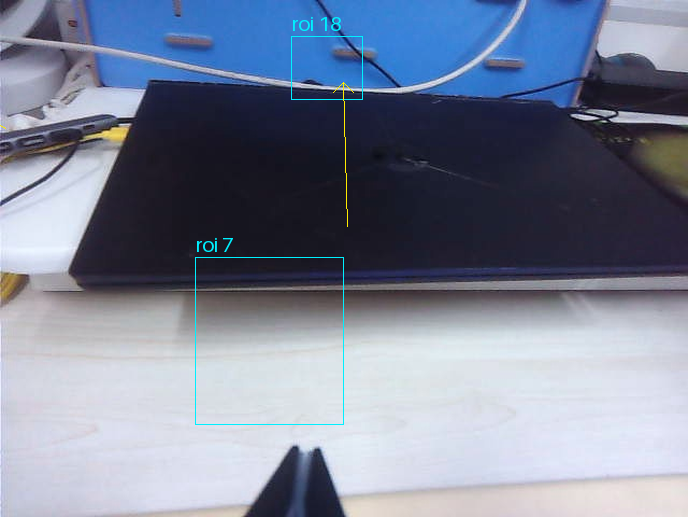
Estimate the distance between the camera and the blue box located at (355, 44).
454 millimeters
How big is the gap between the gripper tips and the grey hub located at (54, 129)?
321 millimeters
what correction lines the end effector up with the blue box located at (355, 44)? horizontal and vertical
7 millimeters right / 34 millimeters up
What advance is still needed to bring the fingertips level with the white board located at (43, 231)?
178 millimeters
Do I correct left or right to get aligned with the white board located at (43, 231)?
Left
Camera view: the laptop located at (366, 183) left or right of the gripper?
Right
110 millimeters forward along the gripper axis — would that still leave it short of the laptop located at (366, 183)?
Yep
